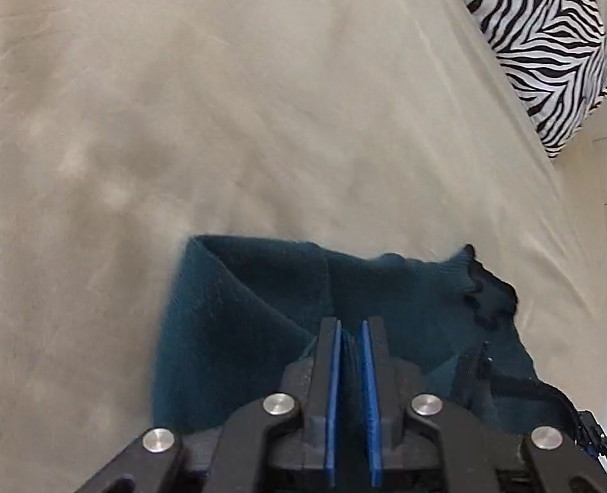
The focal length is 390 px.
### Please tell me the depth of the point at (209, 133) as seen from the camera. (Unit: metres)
about 0.163 m

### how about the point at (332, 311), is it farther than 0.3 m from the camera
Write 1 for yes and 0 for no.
0

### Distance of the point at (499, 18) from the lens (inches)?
about 19.0 in

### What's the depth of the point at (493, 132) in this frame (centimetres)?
about 40.8 cm

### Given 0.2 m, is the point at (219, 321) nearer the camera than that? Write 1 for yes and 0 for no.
1

